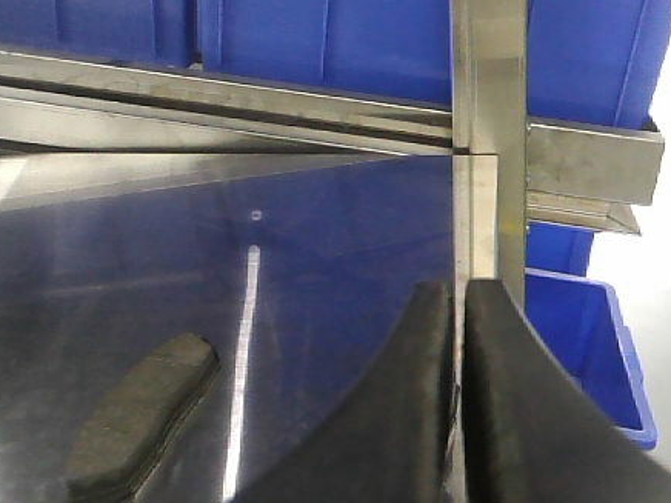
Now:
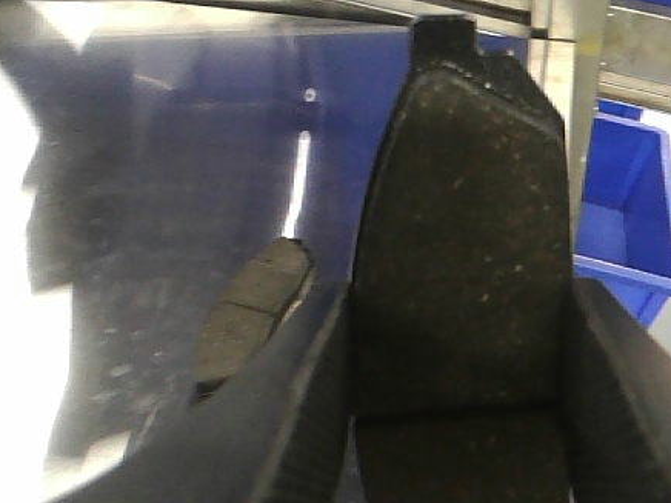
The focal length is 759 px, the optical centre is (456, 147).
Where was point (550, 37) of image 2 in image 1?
[472, 153]
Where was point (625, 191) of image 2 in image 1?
[580, 356]
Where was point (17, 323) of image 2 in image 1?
out of view
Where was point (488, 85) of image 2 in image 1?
moved
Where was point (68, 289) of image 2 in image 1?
out of view
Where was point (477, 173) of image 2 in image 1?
moved
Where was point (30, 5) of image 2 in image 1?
out of view
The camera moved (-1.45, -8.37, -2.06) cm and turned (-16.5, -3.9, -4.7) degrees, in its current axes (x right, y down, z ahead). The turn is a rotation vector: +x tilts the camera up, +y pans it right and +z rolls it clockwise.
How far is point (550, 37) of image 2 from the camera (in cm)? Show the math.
In image 1: (472, 153)
Lens distortion: small
Corrected for the turn = (472, 153) rotated by (16.5, 3.9, 4.7) degrees = (535, -68)
Disparity in y = -68 - 37 = -105 px
Pixels from centre = -68 - 147 = -215 px
Depth = (focal length * move down - pixels from centre * move ahead) / disparity = (759 * (-8.37) - (-215) * (-2.06)) / (-105) = (-6352.83 - 442.9) / (-105) = -6795.73 / (-105) = 64.7 cm
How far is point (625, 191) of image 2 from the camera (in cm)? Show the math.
In image 1: (580, 356)
Lens distortion: small
Corrected for the turn = (580, 356) rotated by (16.5, 3.9, 4.7) degrees = (620, 145)
Disparity in y = 145 - 191 = -46 px
Pixels from centre = 145 - 147 = -2 px
Depth = (focal length * move down - pixels from centre * move ahead) / disparity = (759 * (-8.37) - (-2) * (-2.06)) / (-46) = (-6352.83 - 4.12) / (-46) = -6356.95 / (-46) = 138.2 cm
